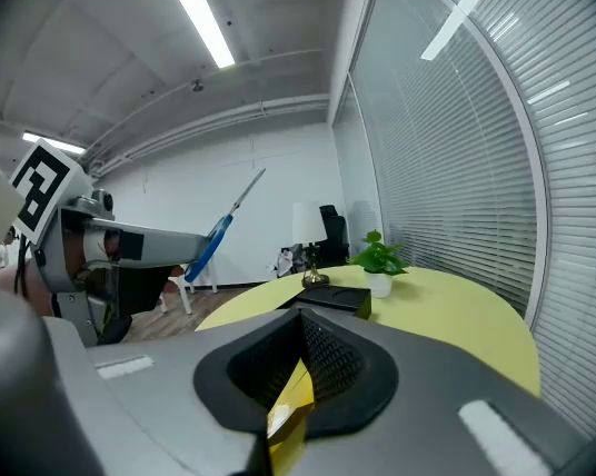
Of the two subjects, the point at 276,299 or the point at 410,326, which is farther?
the point at 276,299

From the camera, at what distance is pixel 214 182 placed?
268.0 centimetres

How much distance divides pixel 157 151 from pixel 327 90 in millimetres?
3566

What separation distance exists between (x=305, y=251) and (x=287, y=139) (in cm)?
185.5

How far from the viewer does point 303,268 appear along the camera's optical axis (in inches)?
97.29

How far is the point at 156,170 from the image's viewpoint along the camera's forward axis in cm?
274.5

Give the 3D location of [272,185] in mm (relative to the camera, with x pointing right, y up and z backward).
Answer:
(-407, 849, -2606)

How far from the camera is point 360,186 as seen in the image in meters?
1.62

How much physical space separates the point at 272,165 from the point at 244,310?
8.067 feet

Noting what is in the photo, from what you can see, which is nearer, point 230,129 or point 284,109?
point 284,109

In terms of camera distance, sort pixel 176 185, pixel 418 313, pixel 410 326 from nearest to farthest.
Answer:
1. pixel 410 326
2. pixel 418 313
3. pixel 176 185

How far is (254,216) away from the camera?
268.6cm

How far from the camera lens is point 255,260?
9.059ft

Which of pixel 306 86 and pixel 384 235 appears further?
pixel 306 86

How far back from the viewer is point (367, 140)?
1215 mm

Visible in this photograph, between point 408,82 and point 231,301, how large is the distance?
4.534ft

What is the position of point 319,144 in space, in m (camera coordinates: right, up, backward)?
(0.352, 1.523, -2.465)

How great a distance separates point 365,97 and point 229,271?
9.941 feet

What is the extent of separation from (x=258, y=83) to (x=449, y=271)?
339.8cm

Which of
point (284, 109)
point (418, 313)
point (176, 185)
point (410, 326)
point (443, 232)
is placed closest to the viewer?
point (410, 326)

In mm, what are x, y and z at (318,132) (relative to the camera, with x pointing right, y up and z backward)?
(338, 1729, -2446)

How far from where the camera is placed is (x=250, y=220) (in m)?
2.70

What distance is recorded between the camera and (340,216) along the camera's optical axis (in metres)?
2.43
